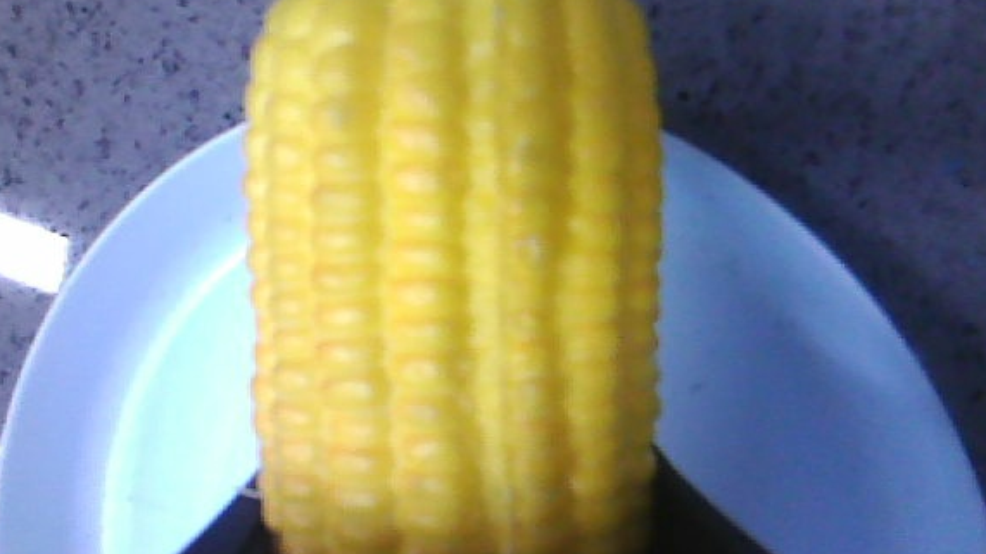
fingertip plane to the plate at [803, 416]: 3 centimeters
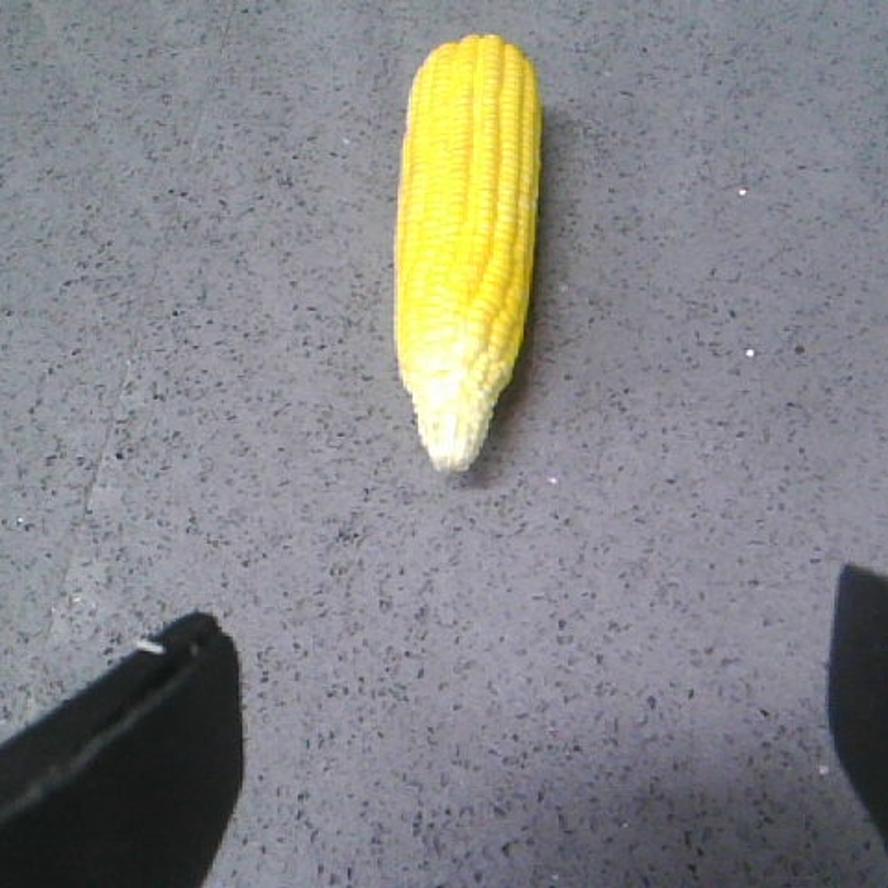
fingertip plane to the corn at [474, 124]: 24 centimeters
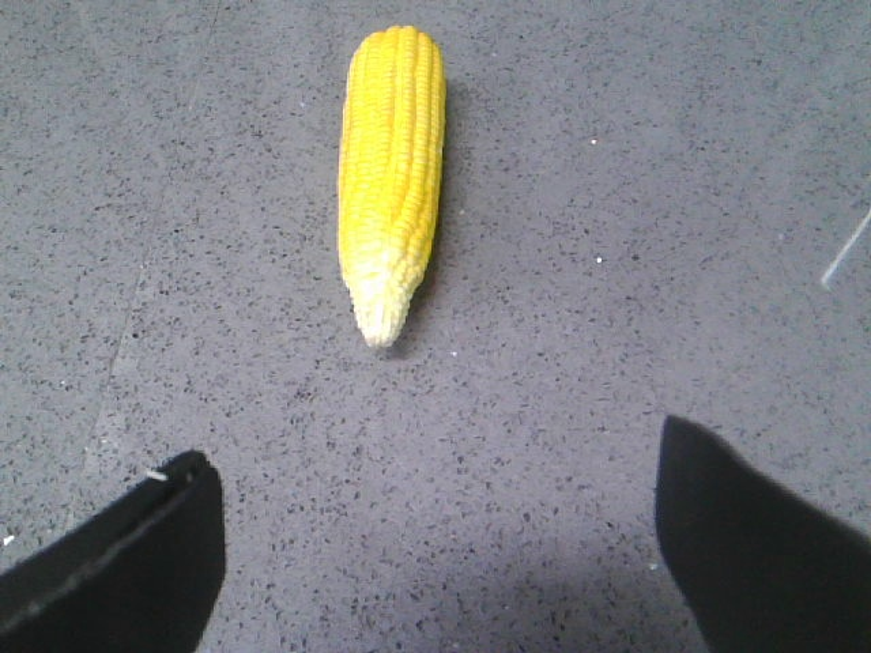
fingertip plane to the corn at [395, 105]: 24 centimeters
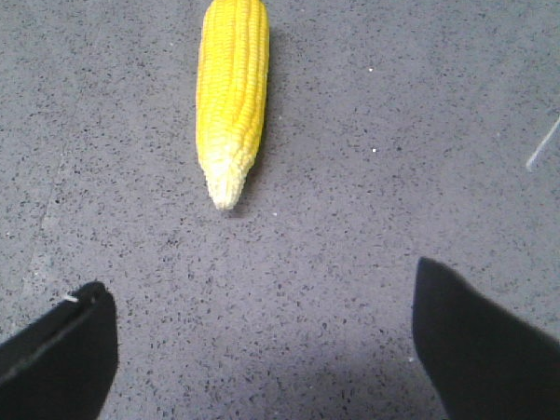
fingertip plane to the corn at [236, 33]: 25 centimeters
